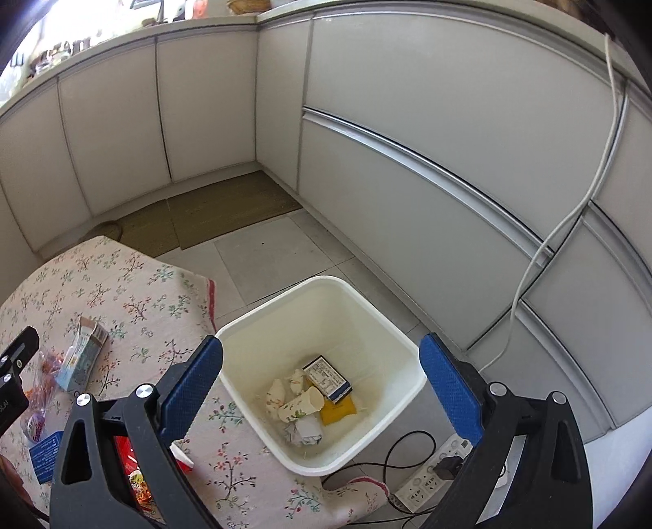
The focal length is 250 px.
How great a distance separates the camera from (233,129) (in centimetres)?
90.3

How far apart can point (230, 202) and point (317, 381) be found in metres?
0.78

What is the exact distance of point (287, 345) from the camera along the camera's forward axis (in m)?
0.42

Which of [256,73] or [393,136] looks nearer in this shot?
[393,136]

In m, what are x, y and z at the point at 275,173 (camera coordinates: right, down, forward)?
(-0.188, -0.392, 0.966)

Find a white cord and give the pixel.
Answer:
(572, 213)

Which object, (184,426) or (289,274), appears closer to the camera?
(184,426)

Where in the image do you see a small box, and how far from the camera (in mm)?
(329, 379), 501 mm

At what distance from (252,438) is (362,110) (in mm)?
623

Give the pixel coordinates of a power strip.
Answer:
(431,483)

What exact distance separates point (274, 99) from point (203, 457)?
989 millimetres

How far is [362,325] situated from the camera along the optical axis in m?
0.38

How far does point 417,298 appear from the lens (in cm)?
57.7

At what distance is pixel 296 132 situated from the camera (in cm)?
72.7

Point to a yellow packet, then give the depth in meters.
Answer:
[338,412], 0.468 meters

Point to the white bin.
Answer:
(390, 338)

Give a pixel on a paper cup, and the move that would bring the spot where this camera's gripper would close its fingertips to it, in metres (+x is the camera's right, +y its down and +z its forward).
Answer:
(301, 404), offset (-0.039, 0.227, 0.310)

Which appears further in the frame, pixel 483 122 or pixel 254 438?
pixel 483 122

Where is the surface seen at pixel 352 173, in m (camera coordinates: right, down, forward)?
(0.078, -0.241, 0.601)

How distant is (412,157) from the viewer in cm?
43.9

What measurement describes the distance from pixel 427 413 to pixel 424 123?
0.62 meters

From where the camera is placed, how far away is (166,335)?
28.6 cm

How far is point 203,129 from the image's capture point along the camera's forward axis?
2.695ft
